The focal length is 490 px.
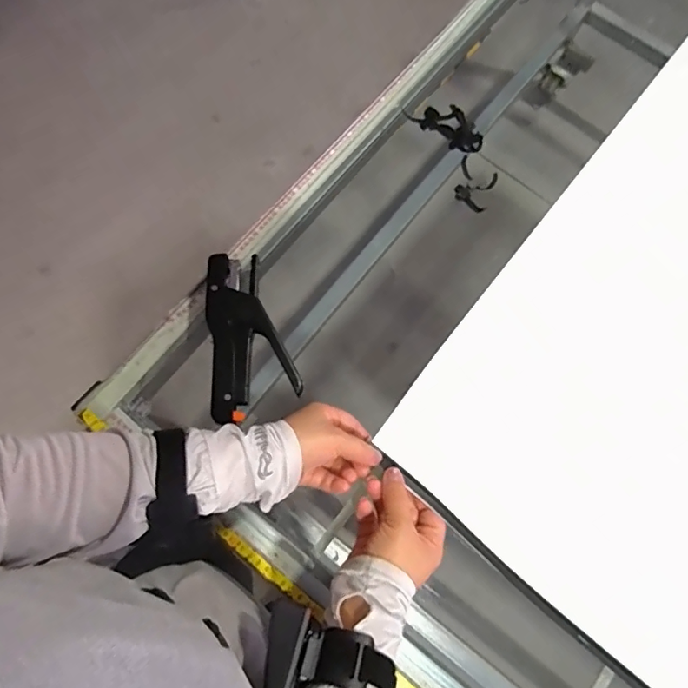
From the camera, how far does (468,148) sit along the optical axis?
58.0cm

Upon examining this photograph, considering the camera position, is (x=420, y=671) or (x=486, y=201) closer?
(x=420, y=671)

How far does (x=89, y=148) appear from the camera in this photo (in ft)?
4.66

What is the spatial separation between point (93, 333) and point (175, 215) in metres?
0.43

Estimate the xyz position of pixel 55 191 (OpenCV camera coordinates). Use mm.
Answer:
(-840, -444, 1418)

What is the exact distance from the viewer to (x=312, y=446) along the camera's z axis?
1.331 ft

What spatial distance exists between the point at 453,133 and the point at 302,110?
1.06m

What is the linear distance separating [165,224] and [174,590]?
1283 mm

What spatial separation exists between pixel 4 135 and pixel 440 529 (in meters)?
1.62

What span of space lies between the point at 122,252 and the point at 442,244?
94.8 cm

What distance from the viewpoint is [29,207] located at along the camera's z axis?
1.40m

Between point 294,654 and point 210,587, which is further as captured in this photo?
point 210,587

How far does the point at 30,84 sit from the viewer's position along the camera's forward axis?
1.40 meters

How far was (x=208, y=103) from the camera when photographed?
147.3 centimetres

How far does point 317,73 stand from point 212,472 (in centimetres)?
145.9

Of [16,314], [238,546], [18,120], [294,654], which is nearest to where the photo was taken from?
[294,654]

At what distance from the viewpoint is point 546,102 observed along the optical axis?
1532 millimetres

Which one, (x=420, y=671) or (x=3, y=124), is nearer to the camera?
(x=420, y=671)

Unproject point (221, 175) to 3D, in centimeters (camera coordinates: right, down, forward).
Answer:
(-37.9, -51.8, 150.2)

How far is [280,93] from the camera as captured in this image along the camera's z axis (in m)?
1.49

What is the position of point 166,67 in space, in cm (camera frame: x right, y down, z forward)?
(-52.7, -82.0, 144.5)

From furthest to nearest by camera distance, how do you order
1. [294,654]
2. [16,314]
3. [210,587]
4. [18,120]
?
[18,120] > [16,314] > [210,587] > [294,654]

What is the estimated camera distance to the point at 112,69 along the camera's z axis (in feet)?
4.66
